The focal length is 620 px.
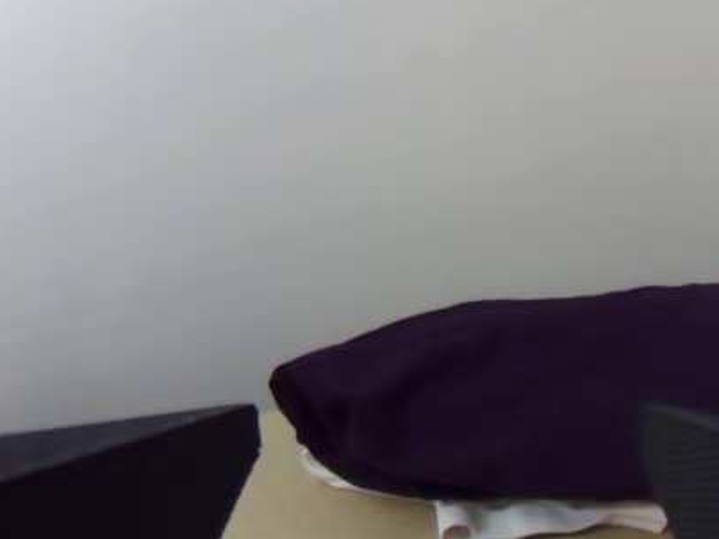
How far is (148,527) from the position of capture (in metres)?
0.07

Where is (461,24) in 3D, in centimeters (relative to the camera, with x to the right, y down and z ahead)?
(10.4, -26.7, 62.3)

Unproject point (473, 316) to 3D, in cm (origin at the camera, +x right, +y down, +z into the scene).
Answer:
(7.8, 3.3, 41.8)

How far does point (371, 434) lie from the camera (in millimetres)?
336

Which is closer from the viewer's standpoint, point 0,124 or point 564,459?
point 564,459

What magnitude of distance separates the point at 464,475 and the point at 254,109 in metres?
0.48

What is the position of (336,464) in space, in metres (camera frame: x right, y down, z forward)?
(-0.017, 0.123, 0.375)

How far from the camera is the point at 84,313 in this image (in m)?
0.71

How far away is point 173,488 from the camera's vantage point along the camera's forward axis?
0.264 feet

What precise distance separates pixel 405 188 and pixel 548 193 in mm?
158

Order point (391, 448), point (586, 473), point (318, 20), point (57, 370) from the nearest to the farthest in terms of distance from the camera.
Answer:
point (586, 473), point (391, 448), point (318, 20), point (57, 370)

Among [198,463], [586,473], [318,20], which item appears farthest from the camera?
[318,20]

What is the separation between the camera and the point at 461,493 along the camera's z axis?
12.30 inches

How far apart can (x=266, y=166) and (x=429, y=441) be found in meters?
0.42

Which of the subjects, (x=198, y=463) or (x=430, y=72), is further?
(x=430, y=72)

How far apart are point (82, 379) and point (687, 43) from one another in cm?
84.5

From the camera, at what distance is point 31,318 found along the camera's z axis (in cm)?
71.4

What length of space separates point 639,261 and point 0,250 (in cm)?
79.4

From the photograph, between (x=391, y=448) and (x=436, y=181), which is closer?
(x=391, y=448)

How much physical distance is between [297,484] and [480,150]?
403mm

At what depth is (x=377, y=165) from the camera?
65.6 cm

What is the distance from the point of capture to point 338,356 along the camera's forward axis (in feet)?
1.33

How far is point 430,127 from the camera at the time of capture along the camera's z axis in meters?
0.65
